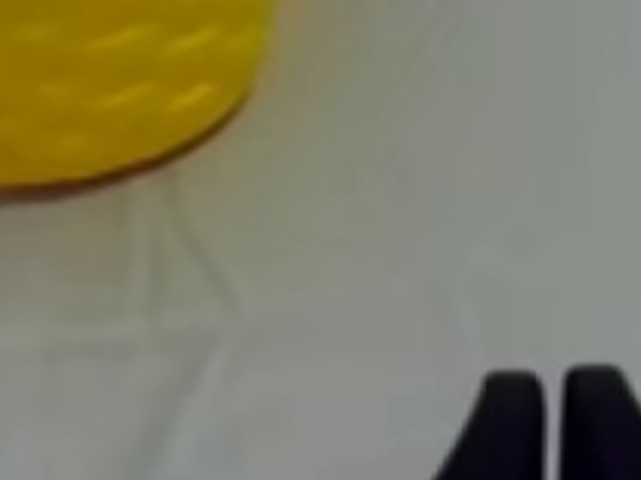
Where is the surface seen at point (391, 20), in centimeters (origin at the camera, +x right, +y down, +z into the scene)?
(2.7, -8.6, 46.2)

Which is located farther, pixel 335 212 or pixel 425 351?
pixel 335 212

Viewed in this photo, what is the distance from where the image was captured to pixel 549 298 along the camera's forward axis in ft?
1.175

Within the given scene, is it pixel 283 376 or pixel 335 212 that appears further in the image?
pixel 335 212

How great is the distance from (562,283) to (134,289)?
0.134 m

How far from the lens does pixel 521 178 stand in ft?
1.298

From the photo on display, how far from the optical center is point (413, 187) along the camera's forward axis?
15.66 inches

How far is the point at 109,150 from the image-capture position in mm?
394

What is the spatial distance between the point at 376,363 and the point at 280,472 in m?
0.045

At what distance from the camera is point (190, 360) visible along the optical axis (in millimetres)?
357

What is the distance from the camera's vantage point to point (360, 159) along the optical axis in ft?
1.341

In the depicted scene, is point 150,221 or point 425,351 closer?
point 425,351

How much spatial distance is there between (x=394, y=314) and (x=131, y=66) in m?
0.112

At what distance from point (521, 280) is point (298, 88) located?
12.3cm

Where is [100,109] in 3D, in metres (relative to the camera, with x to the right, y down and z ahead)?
(-0.071, -0.041, 0.379)

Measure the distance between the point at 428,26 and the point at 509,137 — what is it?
0.234 feet

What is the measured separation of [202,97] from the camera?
397 millimetres

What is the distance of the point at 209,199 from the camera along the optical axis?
40.4cm

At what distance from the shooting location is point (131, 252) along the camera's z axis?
1.280 ft

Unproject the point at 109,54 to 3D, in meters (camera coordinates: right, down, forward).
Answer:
(-0.066, -0.056, 0.363)

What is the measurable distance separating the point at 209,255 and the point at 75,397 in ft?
0.216
